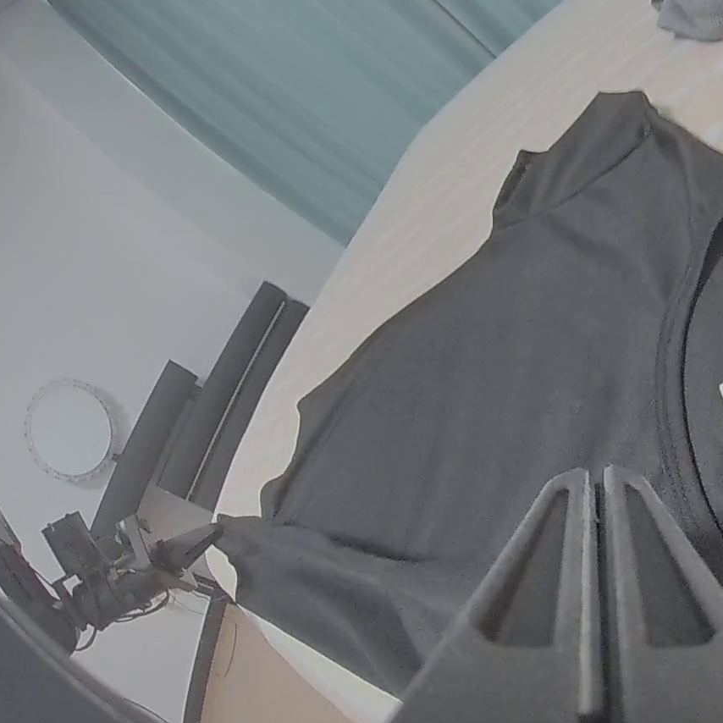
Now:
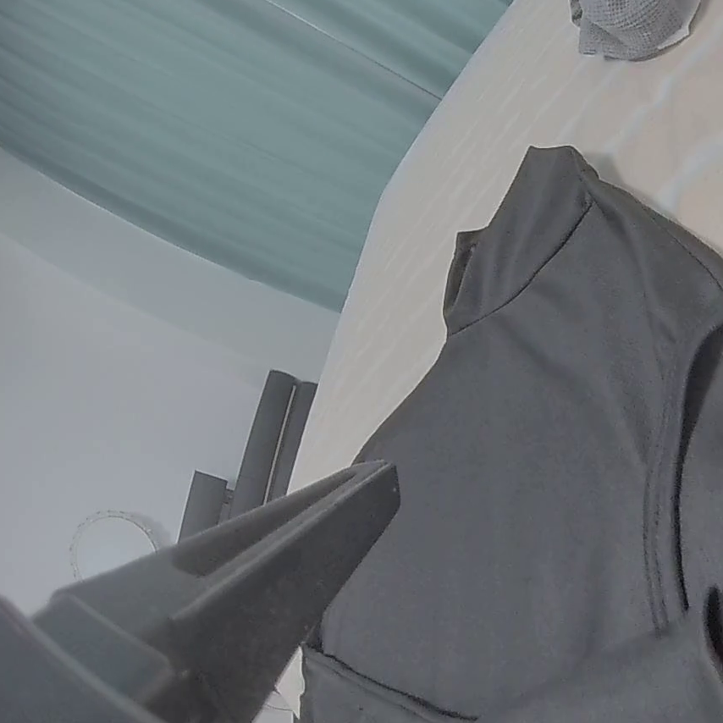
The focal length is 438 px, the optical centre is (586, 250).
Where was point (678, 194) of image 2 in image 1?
[720, 135]
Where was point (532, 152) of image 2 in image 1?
[601, 95]
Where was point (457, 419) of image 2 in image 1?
[490, 294]
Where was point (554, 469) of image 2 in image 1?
[582, 318]
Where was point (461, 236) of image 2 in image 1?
[522, 154]
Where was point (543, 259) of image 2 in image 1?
[599, 172]
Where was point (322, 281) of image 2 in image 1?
[329, 210]
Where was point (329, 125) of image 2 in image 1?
[381, 58]
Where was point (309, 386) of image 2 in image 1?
[298, 303]
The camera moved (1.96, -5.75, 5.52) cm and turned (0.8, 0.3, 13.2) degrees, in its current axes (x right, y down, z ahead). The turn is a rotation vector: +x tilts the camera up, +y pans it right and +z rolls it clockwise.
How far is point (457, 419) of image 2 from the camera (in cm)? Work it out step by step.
In image 1: (490, 294)
Lens distortion: too large to triangulate
Estimated depth: about 27.1 cm
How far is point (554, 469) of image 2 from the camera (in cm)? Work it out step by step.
In image 1: (582, 318)
Lens distortion: too large to triangulate
Estimated depth: about 18.3 cm
